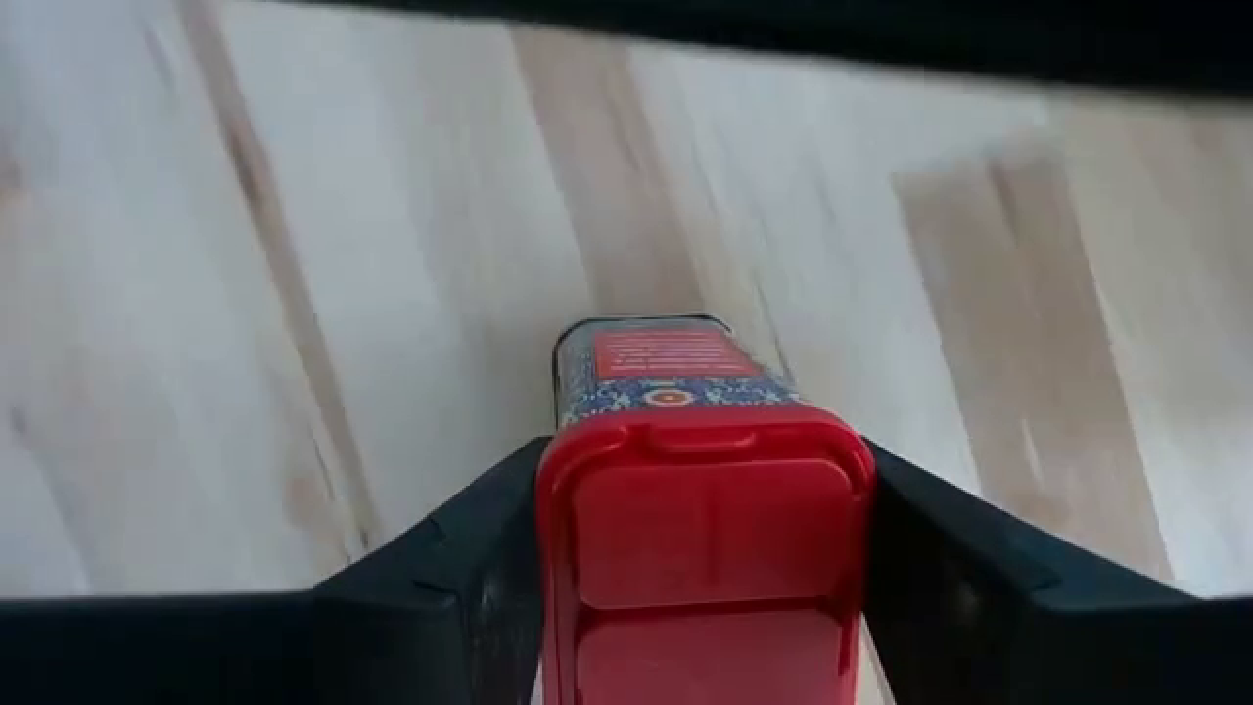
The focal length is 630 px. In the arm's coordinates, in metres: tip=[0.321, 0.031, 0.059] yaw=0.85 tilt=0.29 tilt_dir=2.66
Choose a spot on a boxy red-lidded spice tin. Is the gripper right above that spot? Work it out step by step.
Boxy red-lidded spice tin: pixel (701, 529)
Where the gripper would land: (700, 464)
Gap right in the picture ~ -0.001 m
Gap up in the picture ~ -0.002 m
Picture right, in the arm's axes = (cos(yaw), sin(yaw)) = (cos(0.85), sin(0.85)) = (0.660, 0.751)
Picture up, in the arm's axes = (-sin(yaw), cos(yaw)) = (-0.751, 0.660)
Move = gap right * picture right + gap up * picture up = -0.001 * (0.660, 0.751) + (-0.002) * (-0.751, 0.660) = (0.001, -0.002) m
Target = tip + move = (0.321, 0.031) + (0.001, -0.002) = (0.322, 0.029) m
Distance to move = sqrt(0.001**2 + (-0.002)**2) = 0.002 m
Lined up (within 0.02 m)? 0.002 < 0.02, so yes
